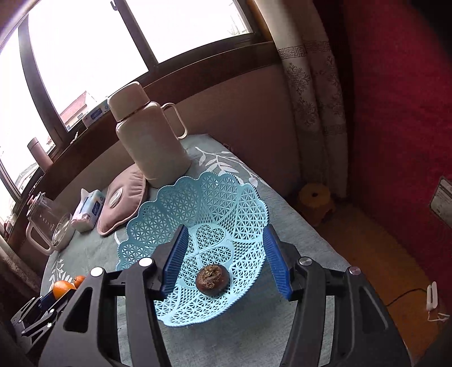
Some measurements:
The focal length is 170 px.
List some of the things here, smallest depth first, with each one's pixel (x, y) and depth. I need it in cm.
brown round vegetable: [212, 280], 16.5 cm
blue plastic basket: [225, 219], 24.6 cm
beige thermos jug: [143, 128], 31.3 cm
pink hot water bag: [125, 196], 34.3 cm
tissue pack: [85, 217], 36.5 cm
patterned curtain: [326, 74], 52.3 cm
brown stool: [314, 201], 85.9 cm

